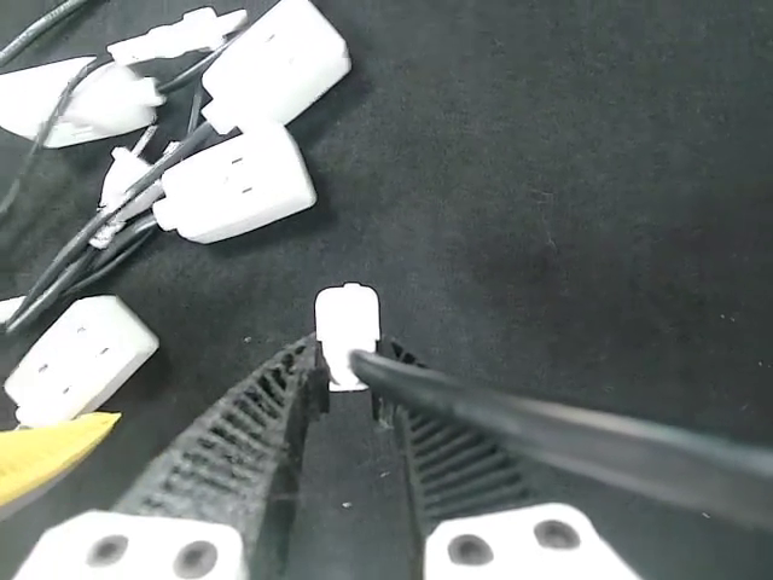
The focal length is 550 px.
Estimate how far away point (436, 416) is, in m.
0.096
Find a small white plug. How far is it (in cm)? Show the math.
Pixel: (348, 324)
Opposite edges: (317, 337), (379, 337)
Apparent span = 379 - 317 = 62 px
Actual span ≈ 1.5 cm
Depth = focal length · actual span / apparent span = 550 · 1.5 / 62 = 13.3 cm
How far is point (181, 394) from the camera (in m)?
0.214
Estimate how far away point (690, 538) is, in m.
0.185
